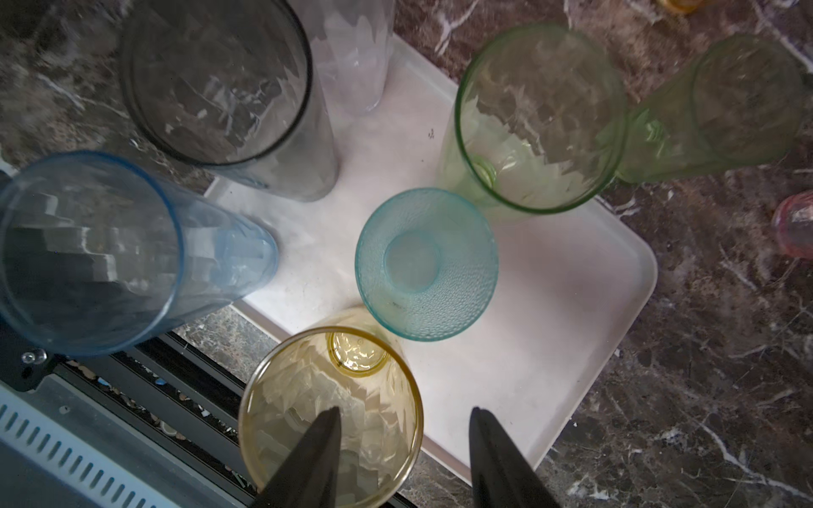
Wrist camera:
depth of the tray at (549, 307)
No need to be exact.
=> Approximately 28 cm
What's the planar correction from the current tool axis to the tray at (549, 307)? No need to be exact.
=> 14 cm to the right, 7 cm down
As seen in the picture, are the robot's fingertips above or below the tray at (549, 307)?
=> Below
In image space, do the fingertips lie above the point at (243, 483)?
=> Yes
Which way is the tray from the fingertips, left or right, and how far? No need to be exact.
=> 14 cm to the right
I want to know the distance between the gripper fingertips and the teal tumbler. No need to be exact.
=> Approximately 8 cm
